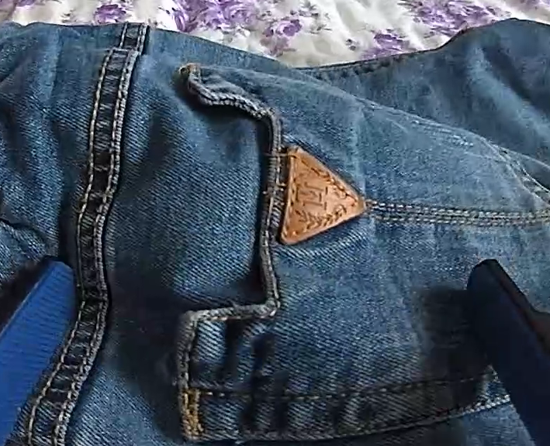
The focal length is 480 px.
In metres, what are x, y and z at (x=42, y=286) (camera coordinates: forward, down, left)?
(0.093, 0.015, 0.049)

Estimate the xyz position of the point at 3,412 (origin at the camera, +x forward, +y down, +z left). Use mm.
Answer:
(73, 37, 49)

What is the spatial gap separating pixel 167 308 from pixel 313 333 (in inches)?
1.25

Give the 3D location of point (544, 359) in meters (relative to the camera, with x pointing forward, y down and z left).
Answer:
(0.077, 0.028, -0.049)

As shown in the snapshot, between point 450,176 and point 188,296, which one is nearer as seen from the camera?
point 188,296

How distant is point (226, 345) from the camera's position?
0.097m

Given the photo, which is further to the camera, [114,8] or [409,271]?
[114,8]

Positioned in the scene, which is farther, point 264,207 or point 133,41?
point 133,41

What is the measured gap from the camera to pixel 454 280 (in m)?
0.113

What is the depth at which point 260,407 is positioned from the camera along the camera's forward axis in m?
0.095

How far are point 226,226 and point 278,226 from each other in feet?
0.038

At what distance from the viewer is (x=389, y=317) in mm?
105

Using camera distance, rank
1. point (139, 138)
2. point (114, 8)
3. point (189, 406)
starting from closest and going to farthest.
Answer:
point (189, 406), point (139, 138), point (114, 8)

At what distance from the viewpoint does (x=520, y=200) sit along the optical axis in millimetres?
133

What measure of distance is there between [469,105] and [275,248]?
109 mm

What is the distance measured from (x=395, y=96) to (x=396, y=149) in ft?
0.174

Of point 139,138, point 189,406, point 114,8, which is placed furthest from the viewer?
point 114,8

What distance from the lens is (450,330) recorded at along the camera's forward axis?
10.5 centimetres

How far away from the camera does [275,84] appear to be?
0.126m

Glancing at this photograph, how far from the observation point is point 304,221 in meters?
0.110

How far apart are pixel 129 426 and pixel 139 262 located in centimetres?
3.7

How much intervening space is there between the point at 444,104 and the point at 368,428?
12.5 centimetres

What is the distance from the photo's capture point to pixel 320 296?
0.103 m
